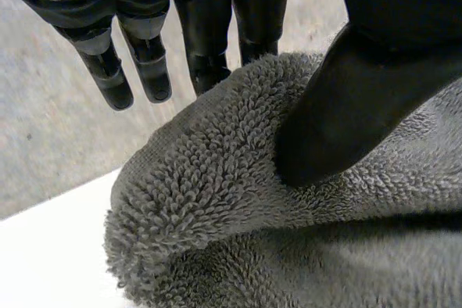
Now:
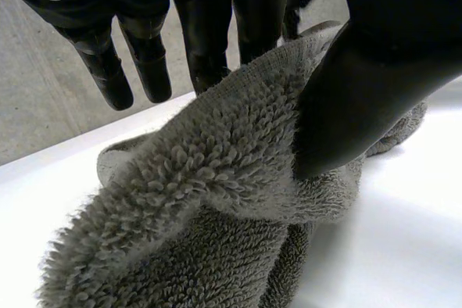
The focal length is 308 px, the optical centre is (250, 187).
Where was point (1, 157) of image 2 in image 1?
[98, 169]
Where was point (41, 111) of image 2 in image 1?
[138, 117]
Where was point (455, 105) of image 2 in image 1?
out of view
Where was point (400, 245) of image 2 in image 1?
out of view
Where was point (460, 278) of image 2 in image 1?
out of view
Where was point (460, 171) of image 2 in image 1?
out of view
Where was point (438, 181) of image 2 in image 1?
out of view
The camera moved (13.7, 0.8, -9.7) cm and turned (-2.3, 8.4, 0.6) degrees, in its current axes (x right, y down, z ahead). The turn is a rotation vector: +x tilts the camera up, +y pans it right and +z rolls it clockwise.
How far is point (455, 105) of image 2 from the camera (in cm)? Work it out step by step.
In image 1: out of view, so can't triangulate
Estimated depth ≈ 39.6 cm
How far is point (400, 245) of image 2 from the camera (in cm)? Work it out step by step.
In image 1: out of view, so can't triangulate
Estimated depth ≈ 22.0 cm
